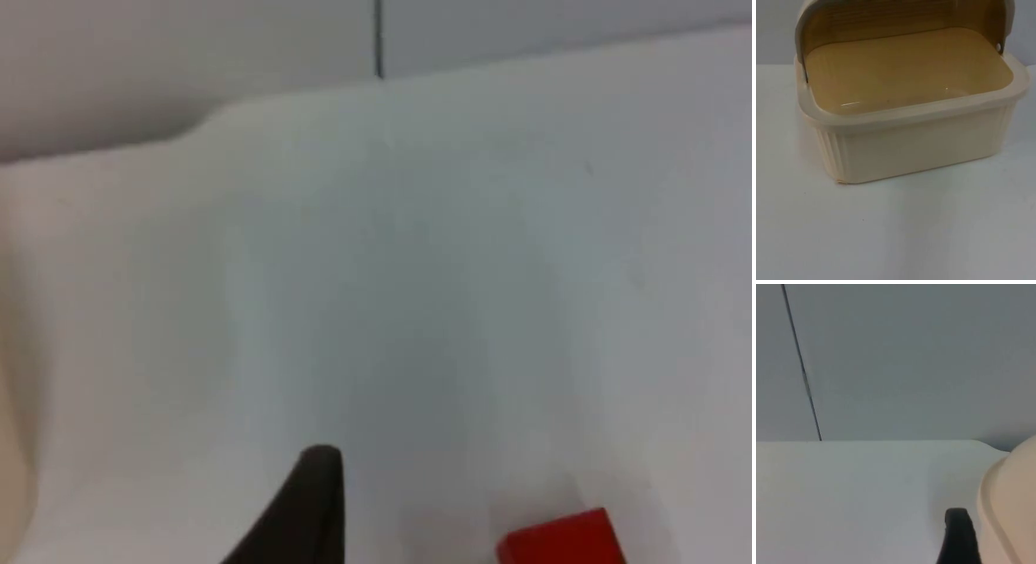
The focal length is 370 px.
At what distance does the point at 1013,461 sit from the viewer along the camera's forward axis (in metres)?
0.36

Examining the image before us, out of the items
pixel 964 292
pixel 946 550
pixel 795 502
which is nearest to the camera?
pixel 946 550

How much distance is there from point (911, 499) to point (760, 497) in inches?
8.73

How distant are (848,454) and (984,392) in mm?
240

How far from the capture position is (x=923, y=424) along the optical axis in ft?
2.00

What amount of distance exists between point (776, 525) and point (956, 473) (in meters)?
0.27

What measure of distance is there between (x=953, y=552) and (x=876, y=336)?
1.412 ft

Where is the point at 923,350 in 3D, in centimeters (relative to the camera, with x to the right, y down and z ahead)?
(3.7, -9.9, 50.9)

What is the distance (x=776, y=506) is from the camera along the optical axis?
1.787ft

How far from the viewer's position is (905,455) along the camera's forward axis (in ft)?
2.02

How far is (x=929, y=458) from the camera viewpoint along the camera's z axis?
0.61 m

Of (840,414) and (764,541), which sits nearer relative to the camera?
(764,541)

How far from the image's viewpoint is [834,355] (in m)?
0.51

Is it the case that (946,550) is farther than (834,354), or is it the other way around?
(834,354)

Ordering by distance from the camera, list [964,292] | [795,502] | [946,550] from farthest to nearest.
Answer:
[795,502] → [964,292] → [946,550]

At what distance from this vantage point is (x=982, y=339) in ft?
1.63

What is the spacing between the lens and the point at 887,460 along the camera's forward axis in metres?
0.61

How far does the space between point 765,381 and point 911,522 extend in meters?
0.29

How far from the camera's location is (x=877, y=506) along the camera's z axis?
21.38 inches

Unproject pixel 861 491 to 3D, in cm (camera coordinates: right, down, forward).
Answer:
(-5.1, 10.2, 56.3)

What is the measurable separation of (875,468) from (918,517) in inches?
4.41

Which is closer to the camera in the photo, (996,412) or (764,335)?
(764,335)

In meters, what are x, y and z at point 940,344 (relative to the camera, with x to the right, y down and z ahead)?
(0.060, -0.107, 0.502)
